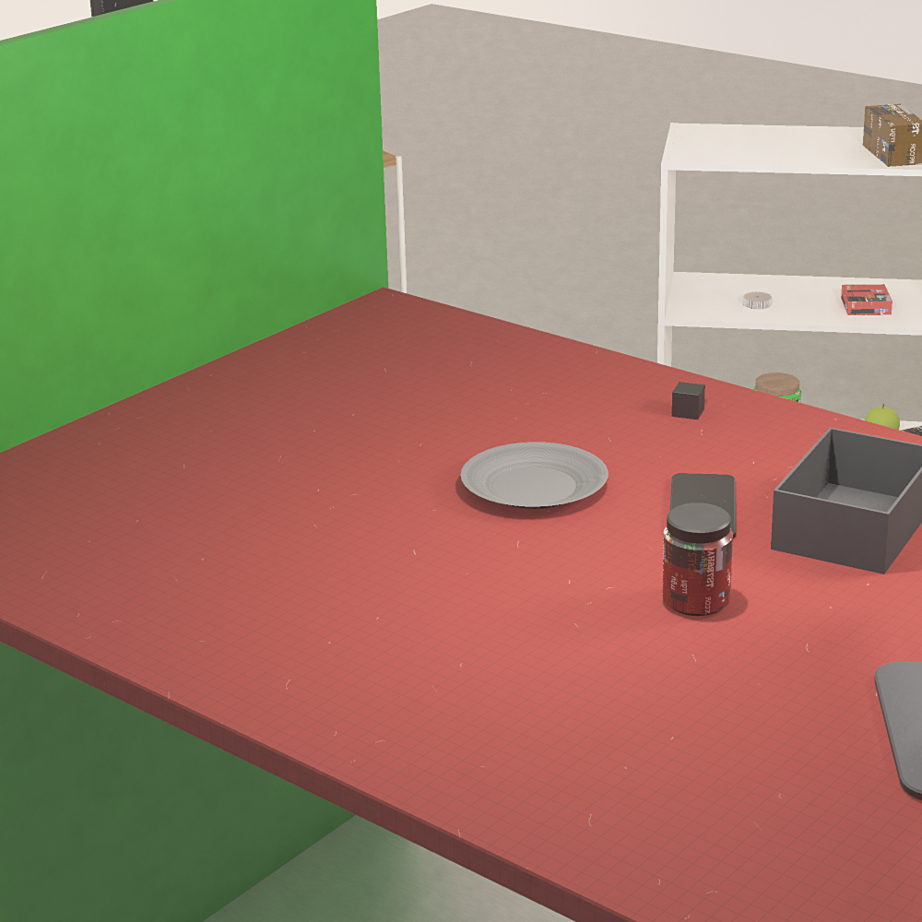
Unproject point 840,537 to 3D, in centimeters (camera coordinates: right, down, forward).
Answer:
(40.0, 8.0, 211.2)

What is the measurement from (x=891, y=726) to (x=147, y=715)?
1.25m

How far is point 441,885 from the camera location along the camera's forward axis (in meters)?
3.04

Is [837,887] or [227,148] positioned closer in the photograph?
[837,887]

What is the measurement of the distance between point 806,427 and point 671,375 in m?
0.22

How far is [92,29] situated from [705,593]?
1003 millimetres

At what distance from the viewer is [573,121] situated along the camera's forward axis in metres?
6.75

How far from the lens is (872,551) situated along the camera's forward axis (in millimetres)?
2100

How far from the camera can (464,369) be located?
2.63 meters

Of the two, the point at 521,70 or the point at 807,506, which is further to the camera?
the point at 521,70

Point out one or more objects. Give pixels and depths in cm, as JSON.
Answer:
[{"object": "bin", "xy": [852, 482], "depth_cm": 228.0}, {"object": "cube", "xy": [688, 400], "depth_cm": 246.1}]

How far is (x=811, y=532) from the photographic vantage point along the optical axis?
2.13 meters

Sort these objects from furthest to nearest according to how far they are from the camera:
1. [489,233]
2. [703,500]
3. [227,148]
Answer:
[489,233] → [227,148] → [703,500]

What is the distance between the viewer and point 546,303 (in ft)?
17.13

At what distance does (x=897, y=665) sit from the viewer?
6.307ft

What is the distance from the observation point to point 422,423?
247.7 cm

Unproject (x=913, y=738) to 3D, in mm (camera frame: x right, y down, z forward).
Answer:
(408, 251, 1808)

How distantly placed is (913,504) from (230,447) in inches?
32.05
